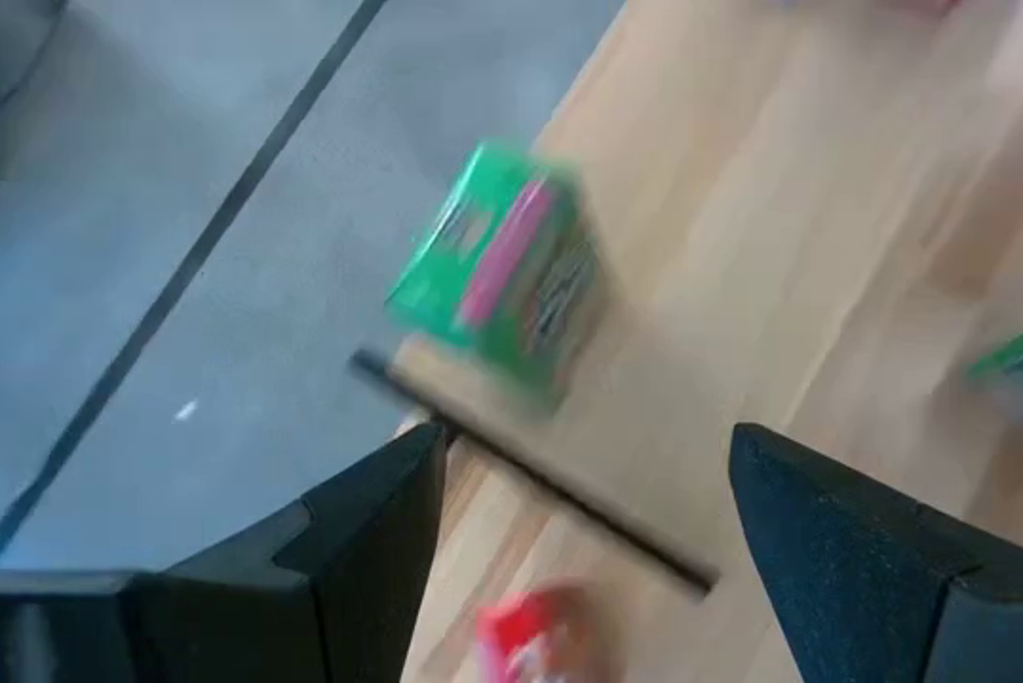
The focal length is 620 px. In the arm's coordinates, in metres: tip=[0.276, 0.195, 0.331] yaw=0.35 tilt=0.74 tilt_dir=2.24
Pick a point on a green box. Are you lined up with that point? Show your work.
Green box: at (495, 282)
Spot straight below the gripper: (679, 522)
Offset right in the image ≈ -0.045 m
Offset up in the image ≈ 0.070 m
Image right, in the arm's axes = (cos(yaw), sin(yaw)) = (cos(0.35), sin(0.35)) = (0.939, 0.343)
Image up, in the arm's axes = (-sin(yaw), cos(yaw)) = (-0.343, 0.939)
Move = offset right × image right + offset up × image up = -0.045 × (0.939, 0.343) + 0.070 × (-0.343, 0.939) = (-0.066, 0.050) m
Goal = tip + move = (0.276, 0.195) + (-0.066, 0.050) = (0.210, 0.245) m
Distance to move = √((-0.066)² + 0.050²) = 0.083 m
Lined up (within 0.02 m)? 0.083 ≥ 0.02, so no
